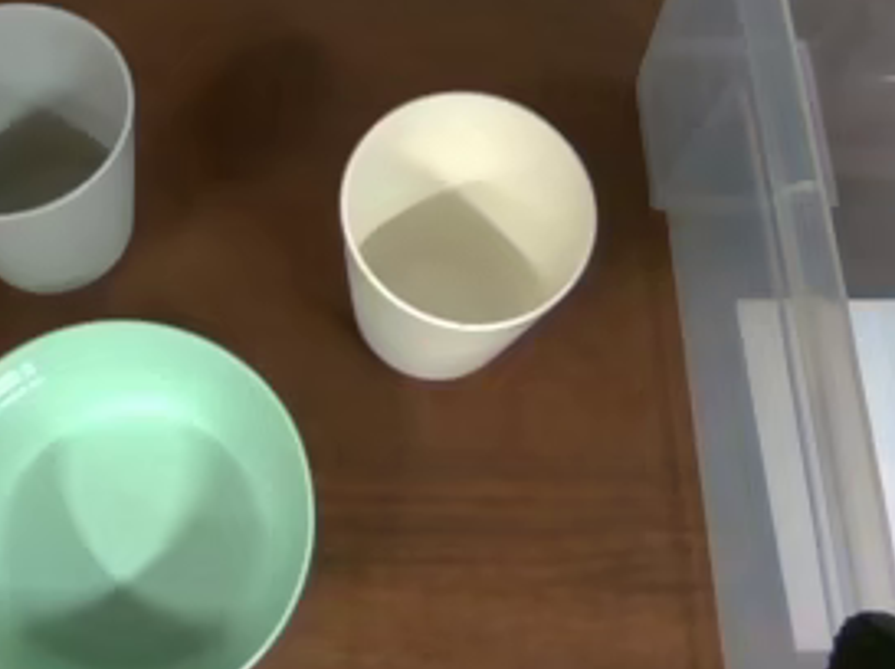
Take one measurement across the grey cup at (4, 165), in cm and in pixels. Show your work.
Physical size ≈ 9.0 cm
Edges: (4, 4), (4, 280)
Apparent size = 280 − 4 = 276 px
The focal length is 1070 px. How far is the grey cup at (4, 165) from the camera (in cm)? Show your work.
Depth = focal length × physical size / apparent size = 1070 × 9.0 / 276 = 34.9 cm
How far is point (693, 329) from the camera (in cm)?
38.3
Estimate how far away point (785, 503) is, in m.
0.30
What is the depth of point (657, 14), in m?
0.45
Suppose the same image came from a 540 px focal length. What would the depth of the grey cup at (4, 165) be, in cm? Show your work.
Depth = focal length × physical size / apparent size = 540 × 9.0 / 276 = 17.6 cm
